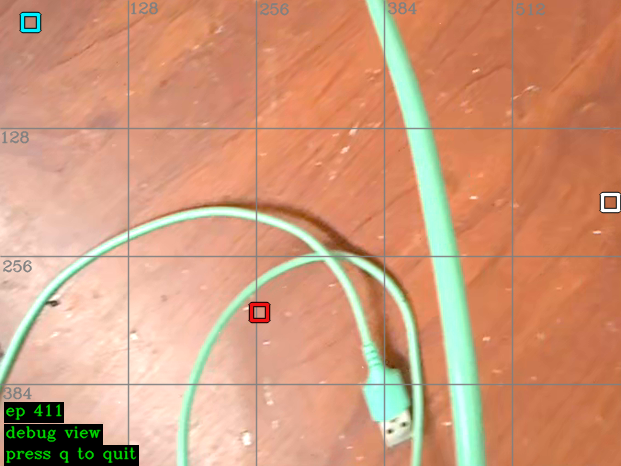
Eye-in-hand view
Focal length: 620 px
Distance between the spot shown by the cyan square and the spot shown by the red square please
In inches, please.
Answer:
5.3 inches.
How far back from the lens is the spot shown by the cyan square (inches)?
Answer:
10.4 inches.
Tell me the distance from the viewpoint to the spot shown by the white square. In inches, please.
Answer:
9.6 inches.
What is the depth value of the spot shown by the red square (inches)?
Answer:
10.5 inches.
